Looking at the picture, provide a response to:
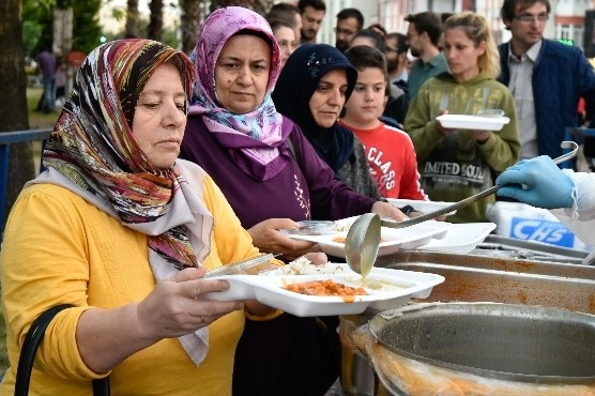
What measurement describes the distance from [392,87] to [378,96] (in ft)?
8.50

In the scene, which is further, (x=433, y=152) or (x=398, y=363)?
(x=433, y=152)

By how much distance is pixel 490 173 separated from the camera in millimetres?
5406

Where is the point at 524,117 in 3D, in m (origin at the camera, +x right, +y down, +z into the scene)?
(1.48, -0.52, 6.39)

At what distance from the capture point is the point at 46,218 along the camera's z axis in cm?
230

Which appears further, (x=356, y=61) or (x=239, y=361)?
(x=356, y=61)

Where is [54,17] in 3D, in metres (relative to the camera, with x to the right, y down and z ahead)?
(-8.05, -6.00, 33.74)

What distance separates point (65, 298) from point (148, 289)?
229mm

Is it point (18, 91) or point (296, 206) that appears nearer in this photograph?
point (296, 206)

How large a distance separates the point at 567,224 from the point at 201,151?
1.23 meters

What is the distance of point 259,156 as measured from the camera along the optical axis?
327 centimetres

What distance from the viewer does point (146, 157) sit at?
2.46 meters

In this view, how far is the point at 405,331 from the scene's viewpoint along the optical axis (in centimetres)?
209

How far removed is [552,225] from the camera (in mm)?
4007

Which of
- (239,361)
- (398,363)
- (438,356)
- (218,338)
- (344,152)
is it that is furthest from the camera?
(344,152)

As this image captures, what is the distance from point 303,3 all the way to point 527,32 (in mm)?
3051

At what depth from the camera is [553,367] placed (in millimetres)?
2130

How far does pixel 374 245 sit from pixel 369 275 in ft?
0.26

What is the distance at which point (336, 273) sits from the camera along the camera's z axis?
2398mm

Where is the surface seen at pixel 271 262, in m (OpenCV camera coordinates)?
(-0.06, 0.16, 2.47)

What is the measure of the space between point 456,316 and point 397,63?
6370 mm

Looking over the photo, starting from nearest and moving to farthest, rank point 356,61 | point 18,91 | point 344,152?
point 344,152
point 356,61
point 18,91

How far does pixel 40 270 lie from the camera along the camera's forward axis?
7.41 feet
